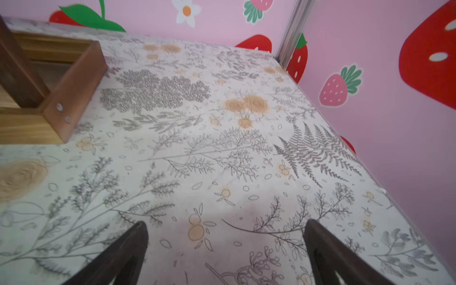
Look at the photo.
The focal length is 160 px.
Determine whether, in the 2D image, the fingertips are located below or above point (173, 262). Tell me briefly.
In the 2D image, the fingertips are above point (173, 262).

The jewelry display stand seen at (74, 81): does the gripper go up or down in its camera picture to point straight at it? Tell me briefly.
Up, in its own frame.

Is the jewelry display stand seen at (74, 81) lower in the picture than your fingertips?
No.

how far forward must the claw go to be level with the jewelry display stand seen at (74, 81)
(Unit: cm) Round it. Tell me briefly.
12 cm forward.

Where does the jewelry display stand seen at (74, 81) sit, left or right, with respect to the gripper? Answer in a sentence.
That's left.

